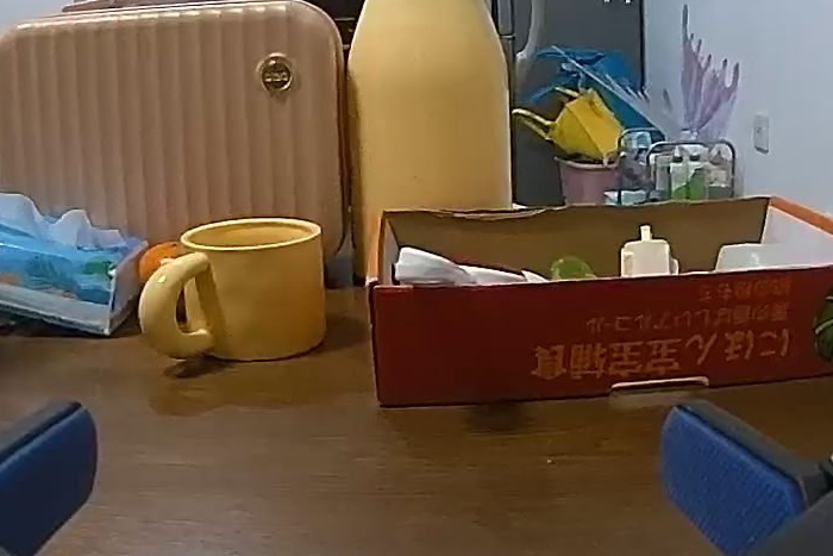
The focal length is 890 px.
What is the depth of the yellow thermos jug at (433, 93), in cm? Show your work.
Actual span ≈ 13.8 cm
Endpoints: (347, 88), (510, 98)
Span in the image = √((510 − 347)² + (98 − 88)²) = 163 px
Depth = focal length × actual span ÷ span in the image = 890 × 13.8 ÷ 163 = 75.3 cm
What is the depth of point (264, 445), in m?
0.442
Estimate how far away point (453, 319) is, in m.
0.474
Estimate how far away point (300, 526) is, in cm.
36.0
